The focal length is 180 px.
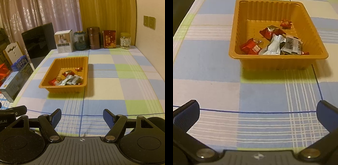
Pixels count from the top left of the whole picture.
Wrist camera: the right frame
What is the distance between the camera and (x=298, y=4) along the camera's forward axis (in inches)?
20.49

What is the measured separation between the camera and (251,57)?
351 mm

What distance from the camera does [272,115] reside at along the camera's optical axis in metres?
0.344

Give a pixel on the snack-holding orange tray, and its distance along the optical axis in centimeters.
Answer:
(238,31), 42.4 centimeters

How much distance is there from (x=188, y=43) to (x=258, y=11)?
9.33 inches

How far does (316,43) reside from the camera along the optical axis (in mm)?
405

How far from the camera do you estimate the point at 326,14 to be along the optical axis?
0.600 meters

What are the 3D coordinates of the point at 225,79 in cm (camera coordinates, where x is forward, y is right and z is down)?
(39.7, -6.6, -0.5)

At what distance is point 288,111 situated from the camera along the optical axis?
351 millimetres

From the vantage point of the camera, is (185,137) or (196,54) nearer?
(185,137)

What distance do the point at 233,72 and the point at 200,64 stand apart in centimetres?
8.5

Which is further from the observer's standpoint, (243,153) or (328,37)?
(328,37)

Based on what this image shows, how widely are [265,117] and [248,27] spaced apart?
0.300m

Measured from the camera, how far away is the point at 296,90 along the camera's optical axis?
0.386 meters

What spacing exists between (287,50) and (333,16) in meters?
0.332

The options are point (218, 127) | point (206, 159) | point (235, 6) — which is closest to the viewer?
point (206, 159)

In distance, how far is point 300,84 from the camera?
39.5cm

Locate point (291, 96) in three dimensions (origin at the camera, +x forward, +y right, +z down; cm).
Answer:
(37.4, 7.6, 3.1)
